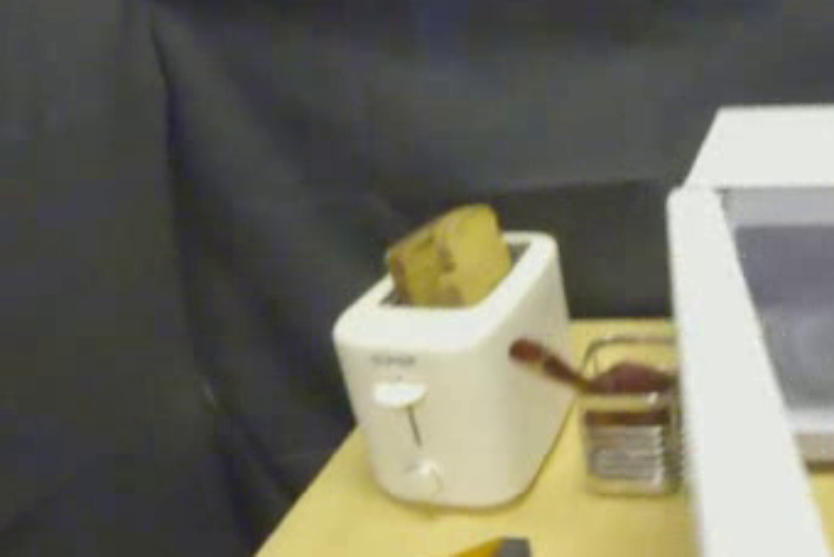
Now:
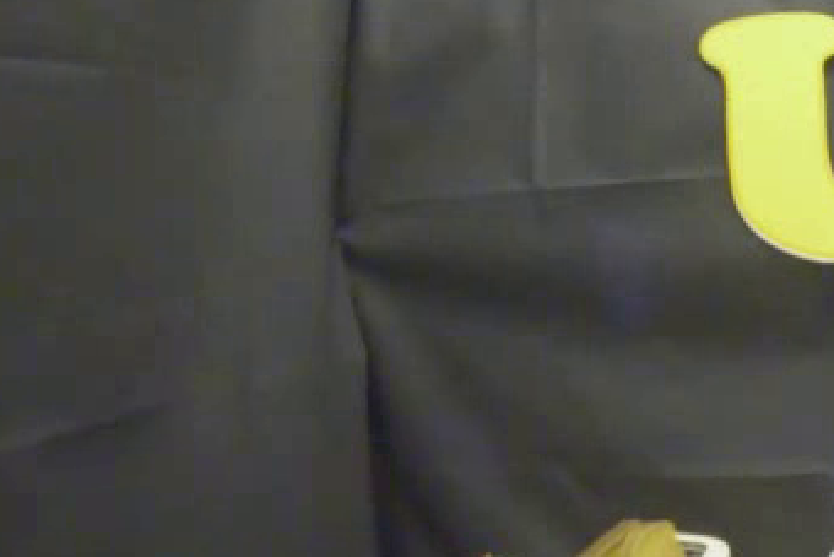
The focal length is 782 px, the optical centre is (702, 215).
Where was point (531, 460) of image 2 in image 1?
[338, 184]
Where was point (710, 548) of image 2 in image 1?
[534, 243]
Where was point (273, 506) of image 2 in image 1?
[77, 263]
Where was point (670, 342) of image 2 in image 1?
[484, 45]
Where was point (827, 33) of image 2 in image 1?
out of view
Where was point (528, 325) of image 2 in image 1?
[335, 40]
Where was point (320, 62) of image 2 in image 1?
out of view
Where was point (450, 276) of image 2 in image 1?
out of view
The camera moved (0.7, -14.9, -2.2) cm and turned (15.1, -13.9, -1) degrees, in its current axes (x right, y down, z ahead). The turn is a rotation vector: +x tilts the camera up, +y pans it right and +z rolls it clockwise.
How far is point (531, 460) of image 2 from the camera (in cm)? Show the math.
In image 1: (338, 184)
Lens distortion: too large to triangulate
Depth by eye ~ 88.3 cm
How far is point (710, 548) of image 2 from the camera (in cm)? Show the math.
In image 1: (534, 243)
Lens distortion: too large to triangulate
Depth by eye ~ 66.8 cm
